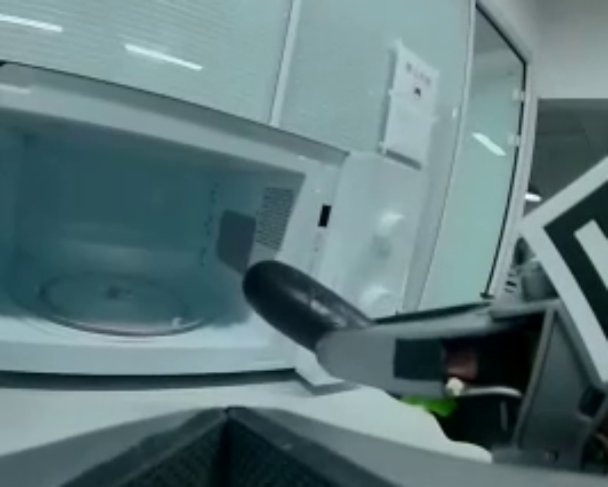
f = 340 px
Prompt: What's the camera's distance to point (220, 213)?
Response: 48.3 centimetres

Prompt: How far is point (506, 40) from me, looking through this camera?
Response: 201.6 centimetres

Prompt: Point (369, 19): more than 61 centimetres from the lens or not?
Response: Yes

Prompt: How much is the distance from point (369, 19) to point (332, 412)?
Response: 138.5 centimetres

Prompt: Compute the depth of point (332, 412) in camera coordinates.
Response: 33.1 centimetres

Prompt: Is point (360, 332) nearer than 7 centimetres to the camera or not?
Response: No

